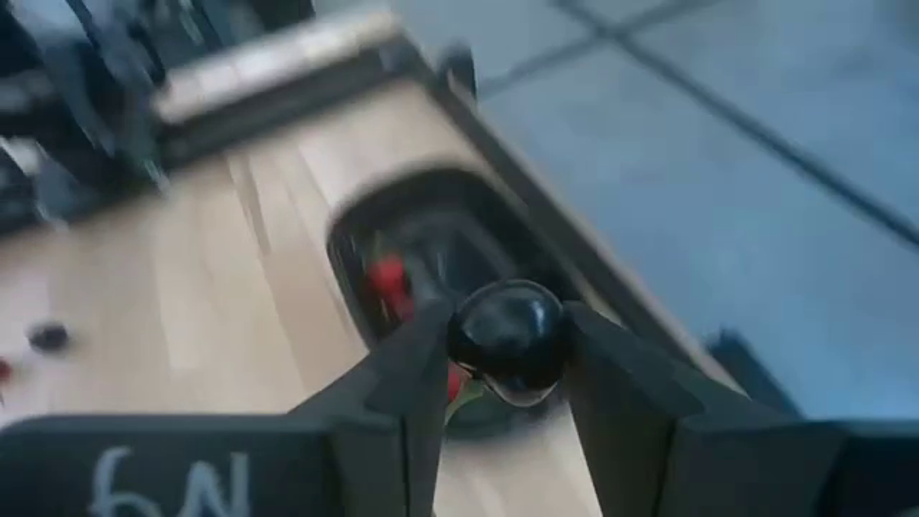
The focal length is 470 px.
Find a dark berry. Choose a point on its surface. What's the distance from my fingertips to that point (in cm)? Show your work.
Where the fingertips would meet: pixel (505, 339), depth ≈ 10.9 cm
Dark berry: pixel (506, 341), depth ≈ 8.8 cm
Forward = object depth − fingertip depth = 8.8 − 10.9 = -2.1 cm
Right of the fingertips ≈ -0.2 cm
Down from the fingertips ≈ -0.3 cm
Distance = √(forward² + right² + down²) = √((-2.1)² + (-0.2)² + (-0.3)²) = 2.1 cm
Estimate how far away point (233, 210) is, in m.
0.473
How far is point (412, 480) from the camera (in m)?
0.070
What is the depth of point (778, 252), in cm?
129.3
